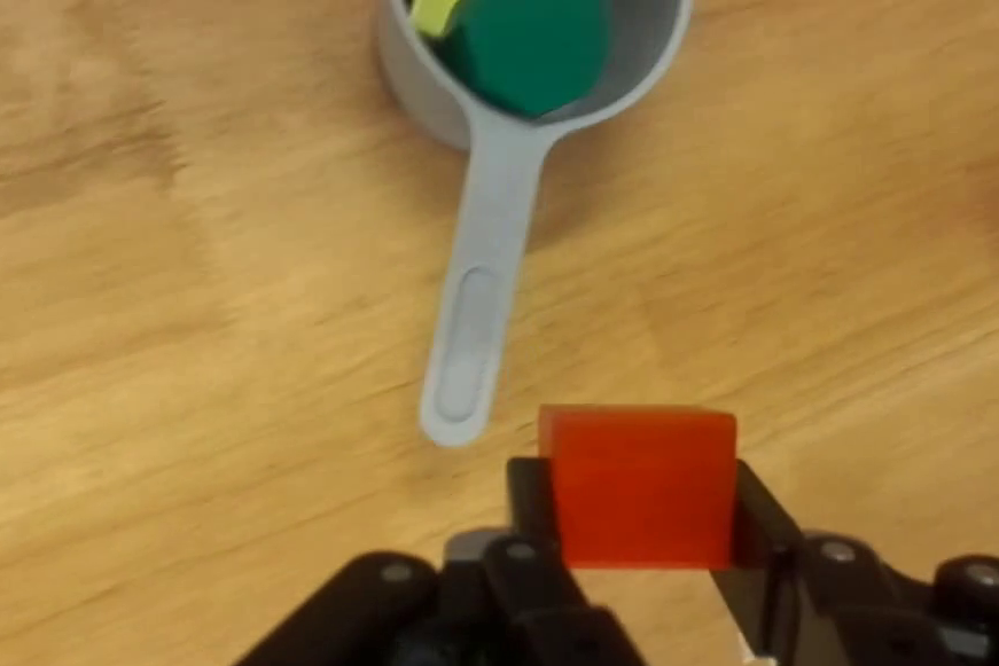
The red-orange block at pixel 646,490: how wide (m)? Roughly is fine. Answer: 0.03m.
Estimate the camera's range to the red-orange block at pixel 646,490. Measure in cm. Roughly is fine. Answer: 16cm.
